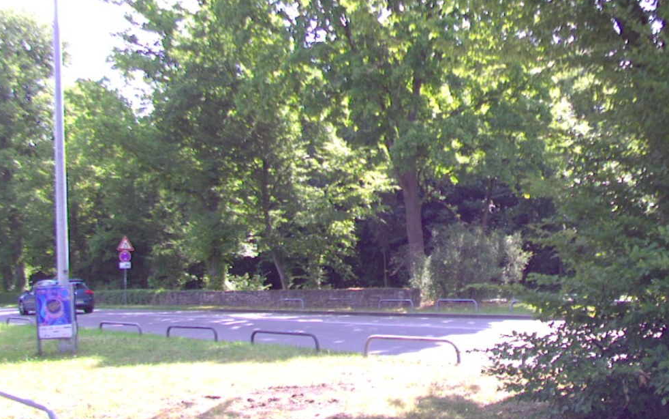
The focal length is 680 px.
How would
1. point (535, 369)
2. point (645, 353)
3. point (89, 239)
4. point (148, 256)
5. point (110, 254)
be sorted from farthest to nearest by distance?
1. point (89, 239)
2. point (110, 254)
3. point (148, 256)
4. point (535, 369)
5. point (645, 353)

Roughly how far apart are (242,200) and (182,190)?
3.18m

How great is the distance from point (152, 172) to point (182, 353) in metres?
26.8

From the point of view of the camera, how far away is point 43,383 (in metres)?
9.14

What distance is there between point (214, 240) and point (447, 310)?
1807cm

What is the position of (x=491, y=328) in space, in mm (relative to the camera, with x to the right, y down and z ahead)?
(3795, 2793, 15940)

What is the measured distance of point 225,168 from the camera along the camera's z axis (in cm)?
3327

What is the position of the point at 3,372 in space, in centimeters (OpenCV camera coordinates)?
(-465, 230, 1045)

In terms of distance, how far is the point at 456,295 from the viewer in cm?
2563

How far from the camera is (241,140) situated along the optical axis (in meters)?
29.4

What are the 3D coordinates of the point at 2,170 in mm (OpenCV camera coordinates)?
(-25030, -2728, 57373)

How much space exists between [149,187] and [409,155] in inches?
907

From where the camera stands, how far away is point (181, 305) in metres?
36.1

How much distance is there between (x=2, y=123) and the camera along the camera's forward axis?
56051 mm

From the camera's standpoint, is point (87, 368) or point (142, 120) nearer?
point (87, 368)

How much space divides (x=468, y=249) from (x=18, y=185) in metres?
39.4

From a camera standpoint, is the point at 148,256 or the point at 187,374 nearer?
the point at 187,374

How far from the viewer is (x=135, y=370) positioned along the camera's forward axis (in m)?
10.1

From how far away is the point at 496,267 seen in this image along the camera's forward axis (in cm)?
2368

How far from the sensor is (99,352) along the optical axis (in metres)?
12.6

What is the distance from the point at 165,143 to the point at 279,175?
5.26m

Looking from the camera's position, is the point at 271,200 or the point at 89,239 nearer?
the point at 271,200

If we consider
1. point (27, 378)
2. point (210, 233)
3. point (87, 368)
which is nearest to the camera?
point (27, 378)
